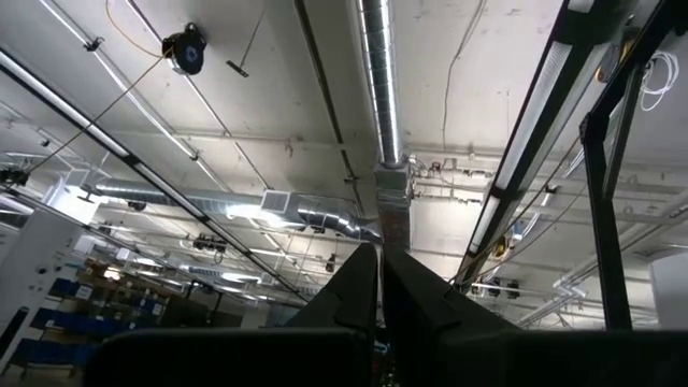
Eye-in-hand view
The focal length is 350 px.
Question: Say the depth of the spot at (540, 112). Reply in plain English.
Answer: The spot at (540, 112) sits about 4.9 feet away.

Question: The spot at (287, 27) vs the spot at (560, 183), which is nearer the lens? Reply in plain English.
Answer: Going with the spot at (287, 27).

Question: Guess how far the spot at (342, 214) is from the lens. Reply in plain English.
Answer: 12.4 feet or so.

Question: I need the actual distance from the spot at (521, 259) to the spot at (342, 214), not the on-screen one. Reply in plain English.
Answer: It's about 6.6 feet.

